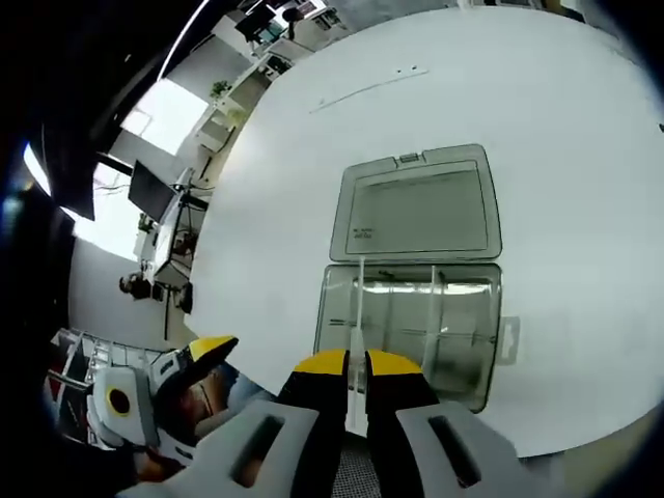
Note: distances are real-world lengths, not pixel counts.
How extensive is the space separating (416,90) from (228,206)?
52.9cm

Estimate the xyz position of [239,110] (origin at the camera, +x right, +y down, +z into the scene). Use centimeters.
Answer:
(-185.5, -240.1, 274.6)

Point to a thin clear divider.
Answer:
[434, 311]

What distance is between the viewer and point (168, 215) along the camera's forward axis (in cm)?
65.3

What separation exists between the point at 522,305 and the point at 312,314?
238 millimetres

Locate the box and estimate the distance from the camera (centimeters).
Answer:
(415, 332), 19.7 centimeters

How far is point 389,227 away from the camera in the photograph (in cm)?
22.4

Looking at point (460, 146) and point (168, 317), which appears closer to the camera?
point (460, 146)

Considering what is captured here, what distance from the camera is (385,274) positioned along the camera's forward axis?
0.715 feet

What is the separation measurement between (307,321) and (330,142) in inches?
11.78

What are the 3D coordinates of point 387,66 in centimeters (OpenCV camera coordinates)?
(8.5, -41.9, 35.3)

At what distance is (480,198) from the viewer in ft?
0.583

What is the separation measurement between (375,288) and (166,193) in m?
0.801

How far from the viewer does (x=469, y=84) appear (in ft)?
0.761

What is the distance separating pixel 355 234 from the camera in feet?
0.758

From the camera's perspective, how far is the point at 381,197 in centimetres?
24.1

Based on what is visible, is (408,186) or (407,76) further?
(407,76)

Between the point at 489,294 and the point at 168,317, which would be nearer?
the point at 489,294

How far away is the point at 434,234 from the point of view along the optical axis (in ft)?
0.664
